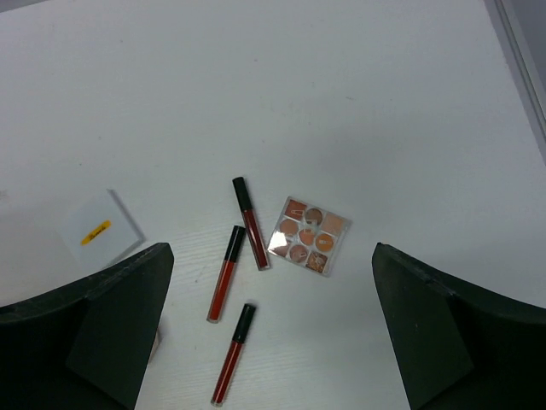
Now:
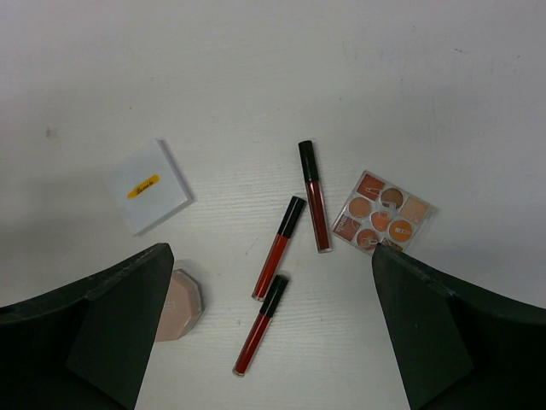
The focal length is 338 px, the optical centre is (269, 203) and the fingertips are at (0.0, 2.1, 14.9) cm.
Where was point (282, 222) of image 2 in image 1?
[228, 249]
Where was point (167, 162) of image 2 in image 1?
[118, 208]
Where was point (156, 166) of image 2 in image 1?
[107, 213]
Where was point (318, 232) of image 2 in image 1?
[257, 253]
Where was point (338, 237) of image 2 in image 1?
[274, 254]
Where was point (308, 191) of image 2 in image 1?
[245, 220]
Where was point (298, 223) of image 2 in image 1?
[241, 248]
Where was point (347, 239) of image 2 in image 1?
[282, 255]
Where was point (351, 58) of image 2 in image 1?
[267, 109]
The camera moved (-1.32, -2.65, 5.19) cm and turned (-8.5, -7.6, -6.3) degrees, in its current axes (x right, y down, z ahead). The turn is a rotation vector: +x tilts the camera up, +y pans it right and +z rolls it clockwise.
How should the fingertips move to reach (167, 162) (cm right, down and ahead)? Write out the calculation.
Match in image 1: (118, 208)
Lens distortion: small
With the camera's turn undone = (118, 208) rotated by (8.5, 7.6, 6.3) degrees = (171, 145)
Disparity in y = 145 − 162 = -17 px
Pixels from centre = 145 − 203 = -58 px
Depth = (focal length × move down − pixels from centre × move ahead) ÷ disparity = (338 × (-2.65) − (-58) × 5.19) ÷ (-17) = (-895.7 − (-301.02)) ÷ (-17) = -594.68 ÷ (-17) = 35.0 cm
Right of the camera = (x − centre x) × depth ÷ focal length = (167 − 269) × 35.0 ÷ 338 = -10.6 cm
Down from the camera = (y − centre y) × depth ÷ focal length = (162 − 203) × 35.0 ÷ 338 = -4.2 cm
Offset = (right, down, depth) − fingertips = (-10.6, -4.2, 35.0) − (0.0, 2.1, 14.9) = (-10.6, -6.3, 20.1) cm
Between the fingers? no
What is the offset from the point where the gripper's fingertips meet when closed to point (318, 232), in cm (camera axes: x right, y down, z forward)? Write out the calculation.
Match in image 1: (257, 253)
Lens distortion: small
With the camera's turn undone = (257, 253) rotated by (8.5, 7.6, 6.3) degrees = (299, 203)
Disparity in y = 203 − 232 = -29 px
Pixels from centre = 203 − 203 = 0 px
Depth = (focal length × move down − pixels from centre × move ahead) ÷ disparity = (338 × (-2.65) − 0 × 5.19) ÷ (-29) = (-895.7 − 0) ÷ (-29) = -895.7 ÷ (-29) = 30.9 cm
Right of the camera = (x − centre x) × depth ÷ focal length = (318 − 269) × 30.9 ÷ 338 = 4.5 cm
Down from the camera = (y − centre y) × depth ÷ focal length = (232 − 203) × 30.9 ÷ 338 = 2.7 cm
Offset = (right, down, depth) − fingertips = (4.5, 2.7, 30.9) − (0.0, 2.1, 14.9) = (4.5, 0.6, 16.0) cm
Between the fingers? no
